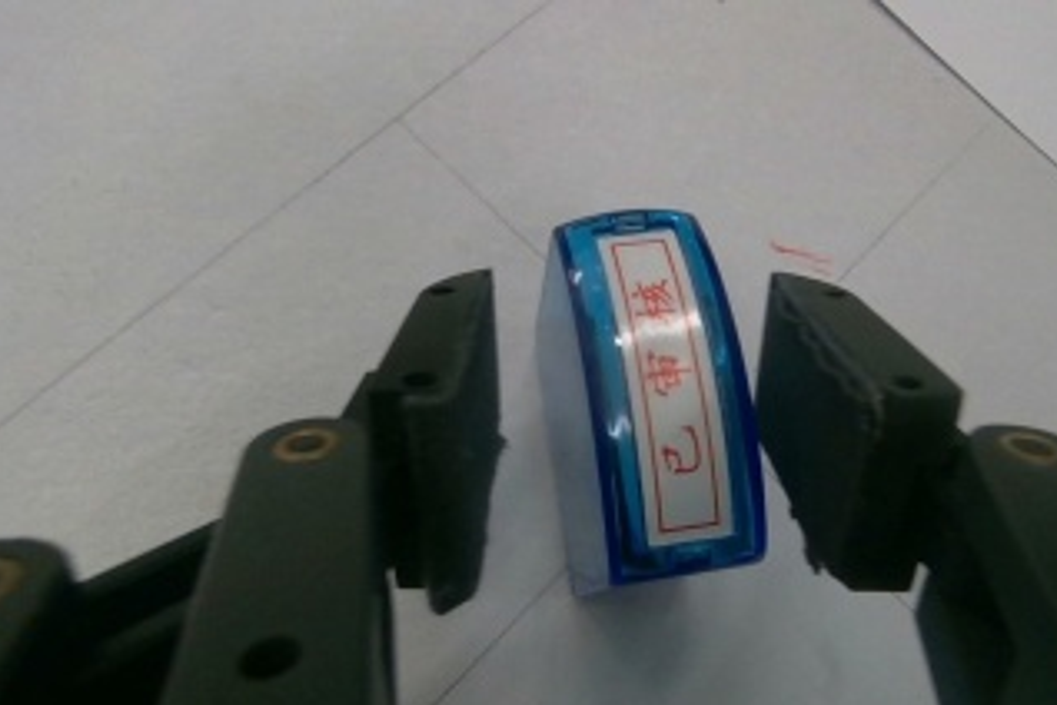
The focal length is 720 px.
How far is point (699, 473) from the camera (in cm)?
8.3
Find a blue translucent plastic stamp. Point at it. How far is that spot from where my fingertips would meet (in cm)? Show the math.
Where the fingertips would meet: pixel (613, 368), depth ≈ 10.8 cm
Blue translucent plastic stamp: pixel (646, 400), depth ≈ 8.4 cm
Forward = object depth − fingertip depth = 8.4 − 10.8 = -2.4 cm
Right of the fingertips ≈ 0.3 cm
Down from the fingertips ≈ 0.5 cm
Distance = √(forward² + right² + down²) = √((-2.4)² + 0.3² + 0.5²) = 2.5 cm
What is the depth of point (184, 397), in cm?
13.5
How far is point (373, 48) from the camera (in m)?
0.16
